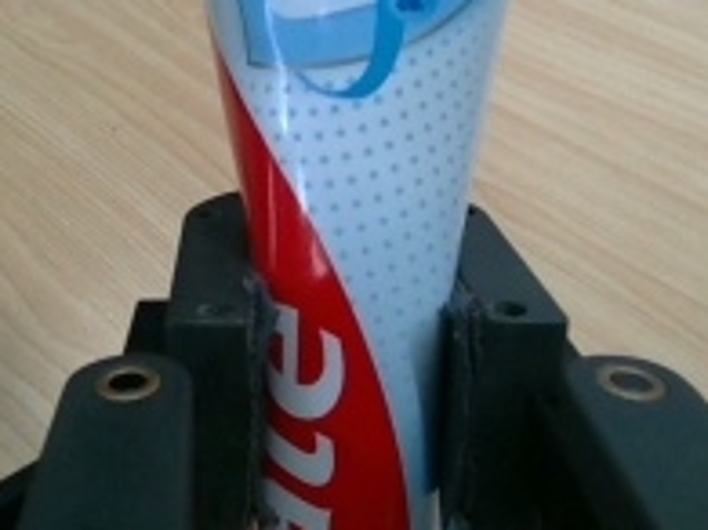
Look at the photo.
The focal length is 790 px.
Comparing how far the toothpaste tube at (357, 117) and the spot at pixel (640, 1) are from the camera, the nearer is the toothpaste tube at (357, 117).
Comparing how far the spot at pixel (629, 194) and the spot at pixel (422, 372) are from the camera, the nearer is the spot at pixel (422, 372).
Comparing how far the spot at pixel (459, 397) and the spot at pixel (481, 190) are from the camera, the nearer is the spot at pixel (459, 397).
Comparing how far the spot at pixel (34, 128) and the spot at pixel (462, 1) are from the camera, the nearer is the spot at pixel (462, 1).
